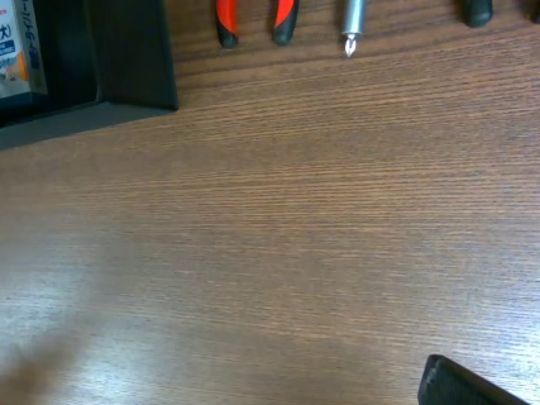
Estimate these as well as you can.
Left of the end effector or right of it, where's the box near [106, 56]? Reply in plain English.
My answer: left.
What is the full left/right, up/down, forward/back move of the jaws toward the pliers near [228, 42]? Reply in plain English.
Head 1 cm right, 7 cm up and 22 cm forward.
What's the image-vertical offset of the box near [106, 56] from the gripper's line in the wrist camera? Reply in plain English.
6 cm up relative to the gripper axis.
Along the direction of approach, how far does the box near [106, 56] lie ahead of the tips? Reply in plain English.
About 17 cm.
